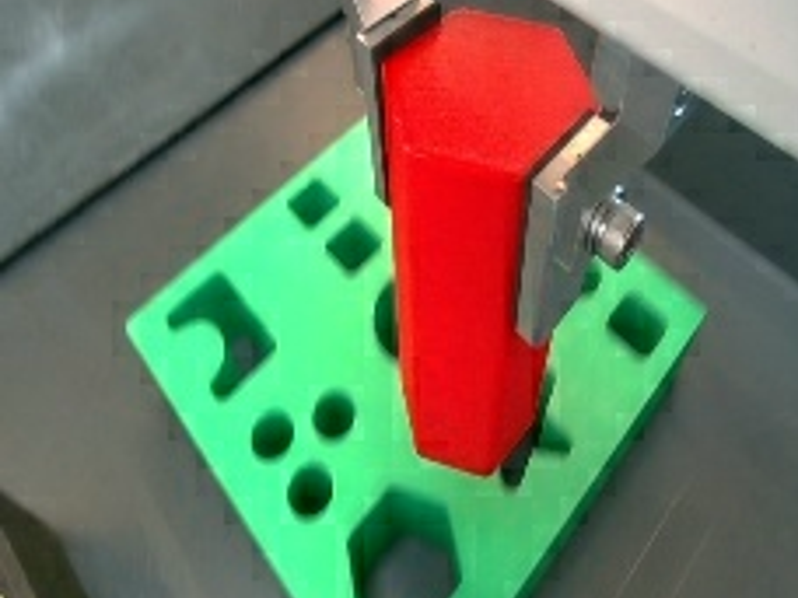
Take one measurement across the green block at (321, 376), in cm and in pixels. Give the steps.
Real span ≈ 24.0 cm
Edge pixels: (178, 280), (562, 537)
Apparent span = √((562 - 178)² + (537 - 280)²) = 462 px
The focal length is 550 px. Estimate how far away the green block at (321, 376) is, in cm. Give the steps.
Depth = focal length · real span / apparent span = 550 · 24.0 / 462 = 28.6 cm
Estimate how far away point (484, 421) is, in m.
0.157
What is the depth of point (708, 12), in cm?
7.1
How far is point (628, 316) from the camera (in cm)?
31.7
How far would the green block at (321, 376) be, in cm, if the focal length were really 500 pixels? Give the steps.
Depth = focal length · real span / apparent span = 500 · 24.0 / 462 = 26.0 cm
